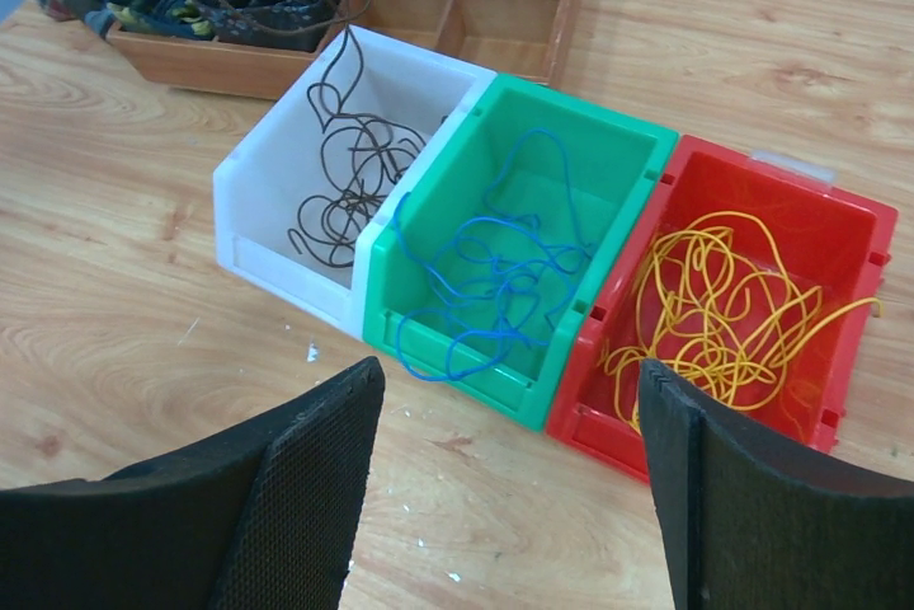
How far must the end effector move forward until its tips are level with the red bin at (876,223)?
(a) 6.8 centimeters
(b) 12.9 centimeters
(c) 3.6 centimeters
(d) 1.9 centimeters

b

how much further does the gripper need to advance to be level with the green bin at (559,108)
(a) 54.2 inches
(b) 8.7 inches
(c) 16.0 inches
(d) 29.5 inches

b

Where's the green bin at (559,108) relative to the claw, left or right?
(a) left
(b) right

b

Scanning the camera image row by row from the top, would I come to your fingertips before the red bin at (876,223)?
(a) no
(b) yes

a

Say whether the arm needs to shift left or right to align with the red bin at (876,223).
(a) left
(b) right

b

